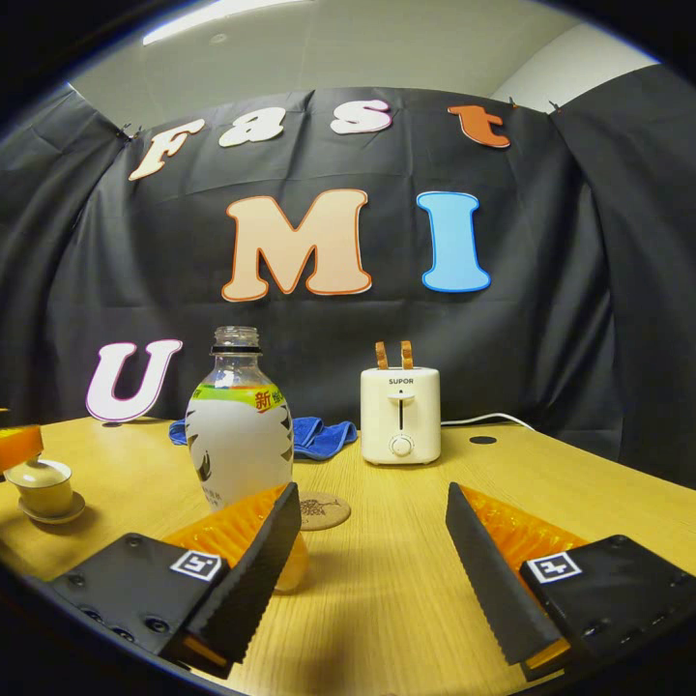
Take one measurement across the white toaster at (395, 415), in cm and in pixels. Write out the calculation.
Real size ≈ 12.8 cm
Endpoints: (360, 416), (440, 414)
Apparent size = √((440 - 360)² + (416 - 414)²) = 80 px
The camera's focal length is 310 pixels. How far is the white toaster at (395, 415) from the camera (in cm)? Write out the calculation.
Distance from the camera = focal length · real size / apparent size = 310 · 12.8 / 80 = 49.6 cm
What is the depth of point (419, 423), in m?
0.464
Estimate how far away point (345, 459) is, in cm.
50.6
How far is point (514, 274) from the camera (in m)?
0.708
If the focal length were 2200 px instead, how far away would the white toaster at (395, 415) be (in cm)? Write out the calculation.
Distance from the camera = focal length · real size / apparent size = 2200 · 12.8 / 80 = 352.0 cm
